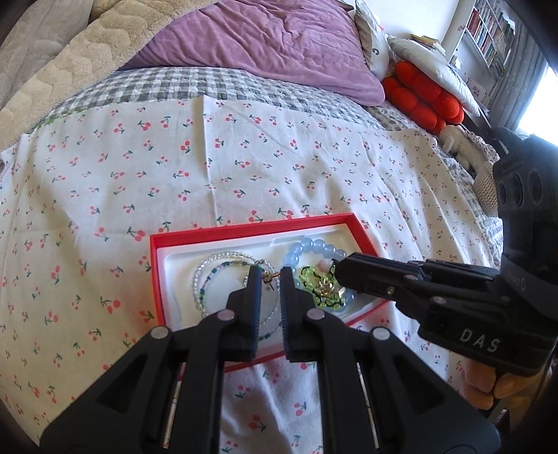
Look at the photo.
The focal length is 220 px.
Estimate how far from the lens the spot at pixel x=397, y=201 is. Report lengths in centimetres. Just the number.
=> 30.9
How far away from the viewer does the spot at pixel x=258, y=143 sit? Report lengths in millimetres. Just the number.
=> 278
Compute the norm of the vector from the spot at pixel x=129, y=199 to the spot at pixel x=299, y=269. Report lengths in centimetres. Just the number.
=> 17.6
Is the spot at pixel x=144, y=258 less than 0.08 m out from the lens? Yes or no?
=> no
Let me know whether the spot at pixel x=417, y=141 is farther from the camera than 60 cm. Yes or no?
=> no
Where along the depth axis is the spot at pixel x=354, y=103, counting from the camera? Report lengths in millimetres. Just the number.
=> 509
